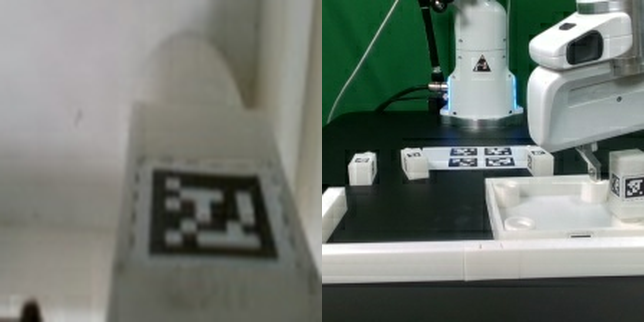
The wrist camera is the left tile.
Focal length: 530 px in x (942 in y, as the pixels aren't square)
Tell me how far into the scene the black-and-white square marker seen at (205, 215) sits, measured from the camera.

9.3 cm.

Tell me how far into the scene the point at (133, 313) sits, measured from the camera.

7.7 cm.

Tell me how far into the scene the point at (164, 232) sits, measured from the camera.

9.0 cm.

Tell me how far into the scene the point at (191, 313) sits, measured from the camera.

7.7 cm.

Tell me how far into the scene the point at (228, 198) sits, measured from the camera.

9.7 cm.

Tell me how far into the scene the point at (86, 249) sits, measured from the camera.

15.7 cm.

